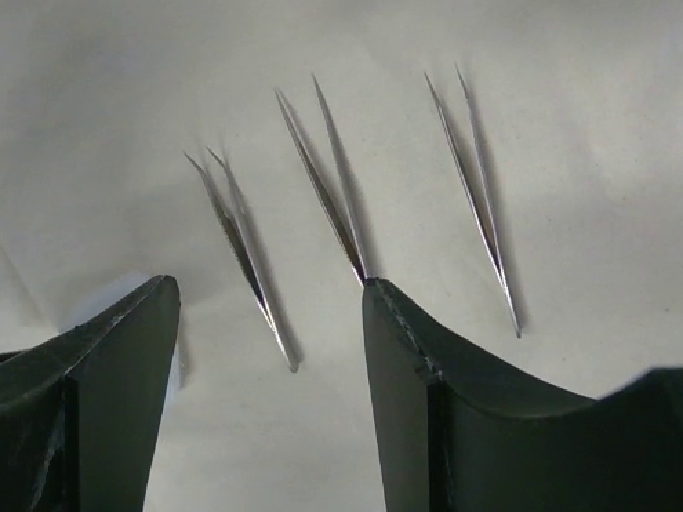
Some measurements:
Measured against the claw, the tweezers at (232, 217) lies left.
